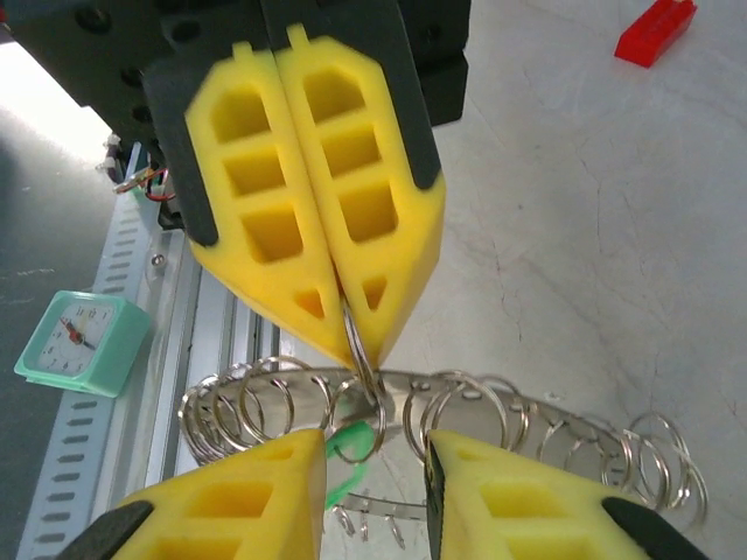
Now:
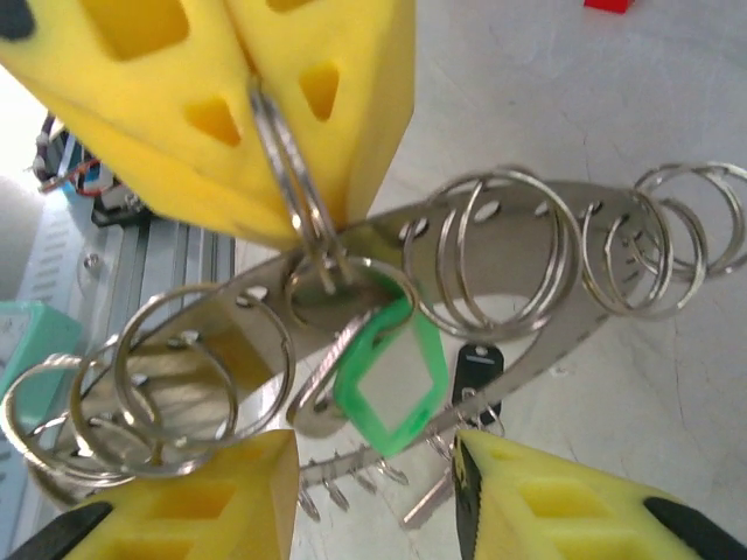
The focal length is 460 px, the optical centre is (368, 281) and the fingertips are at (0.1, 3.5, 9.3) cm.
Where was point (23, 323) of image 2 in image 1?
[107, 314]
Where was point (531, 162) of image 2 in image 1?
[549, 205]
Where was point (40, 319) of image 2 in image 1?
[121, 312]
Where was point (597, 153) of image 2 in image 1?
[608, 202]
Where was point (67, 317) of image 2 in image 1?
[140, 310]
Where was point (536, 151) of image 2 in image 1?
[554, 194]
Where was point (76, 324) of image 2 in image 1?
[146, 315]
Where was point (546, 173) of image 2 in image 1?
[561, 217]
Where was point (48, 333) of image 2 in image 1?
[127, 324]
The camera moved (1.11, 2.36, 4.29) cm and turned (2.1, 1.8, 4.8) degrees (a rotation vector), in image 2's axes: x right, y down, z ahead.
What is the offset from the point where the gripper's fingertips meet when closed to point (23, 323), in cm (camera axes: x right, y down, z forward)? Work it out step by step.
Same point in image 1: (107, 314)
Lens distortion: small
With the camera's turn undone = (107, 314) rotated by (-2.1, -1.8, -4.8) degrees = (91, 355)
Parallax in x = 91 − 23 = 68 px
Pixels from centre = 91 − 368 = -277 px
Depth = (focal length × move right − pixels from centre × move ahead) / parallax = (460 × 1.11 − (-277) × 4.29) / 68 = (510.6 − (-1188.33)) / 68 = 1698.93 / 68 = 25.0 cm
Right of the camera ≈ -18.9 cm
Down from the camera ≈ 2.3 cm
Offset = (right, down, depth) − fingertips = (-18.9, 2.3, 25.0) − (0.1, 3.5, 9.3) = (-19.0, -1.2, 15.7) cm
Would closing now pinch that exact spot? no
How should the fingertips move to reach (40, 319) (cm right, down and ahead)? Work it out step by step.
Same point in image 1: (121, 312)
Lens distortion: small
With the camera's turn undone = (121, 312) rotated by (-2.1, -1.8, -4.8) degrees = (105, 351)
Parallax in x = 105 − 40 = 65 px
Pixels from centre = 105 − 368 = -263 px
Depth = (focal length × move right − pixels from centre × move ahead) / parallax = (460 × 1.11 − (-263) × 4.29) / 65 = (510.6 − (-1128.27)) / 65 = 1638.87 / 65 = 25.2 cm
Right of the camera ≈ -18.2 cm
Down from the camera ≈ 2.1 cm
Offset = (right, down, depth) − fingertips = (-18.2, 2.1, 25.2) − (0.1, 3.5, 9.3) = (-18.3, -1.4, 15.9) cm
Would closing now pinch that exact spot? no
